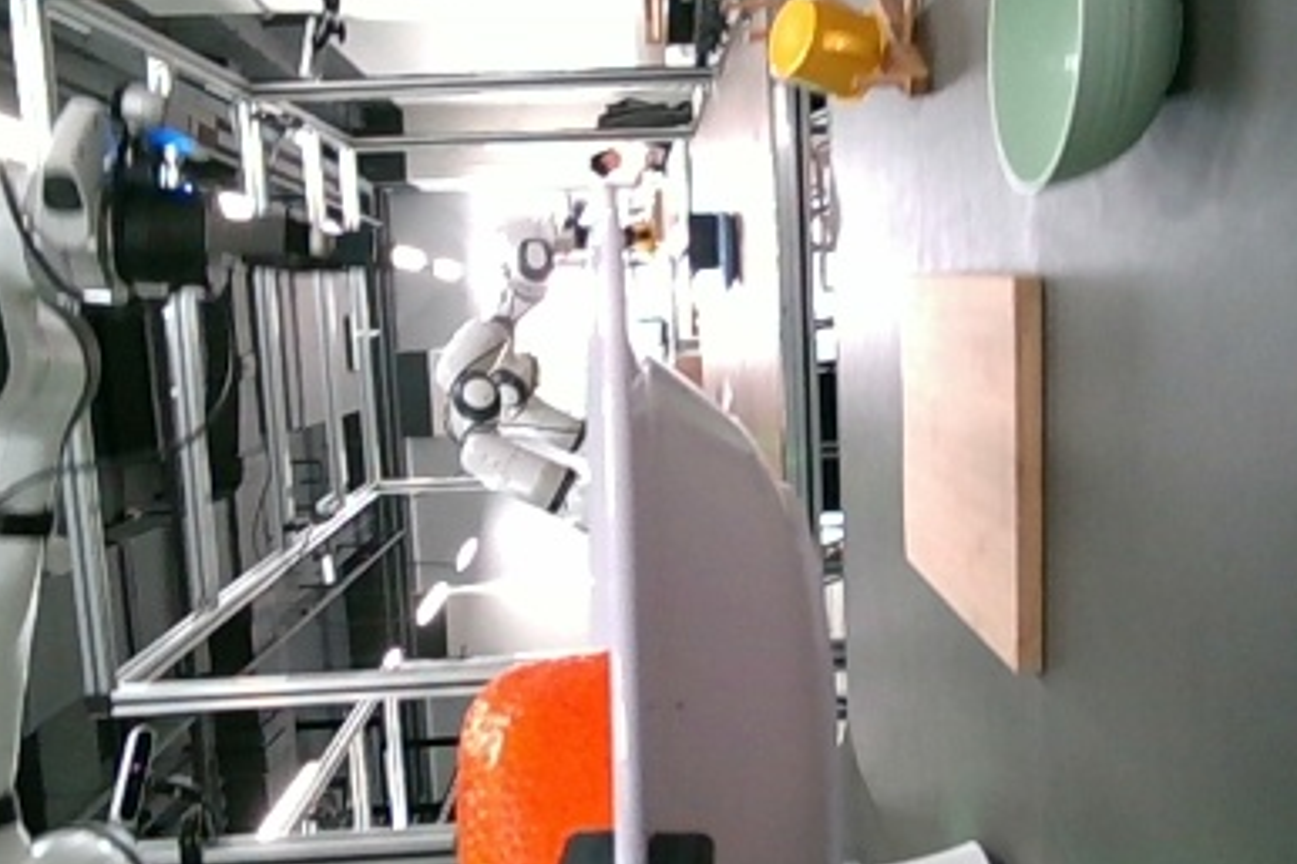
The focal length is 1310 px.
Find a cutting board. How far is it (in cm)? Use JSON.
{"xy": [976, 327], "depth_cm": 84.7}
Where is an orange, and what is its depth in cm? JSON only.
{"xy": [535, 764], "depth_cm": 20.3}
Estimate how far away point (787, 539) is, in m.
0.194
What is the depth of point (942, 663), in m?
1.049
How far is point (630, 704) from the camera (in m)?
0.168
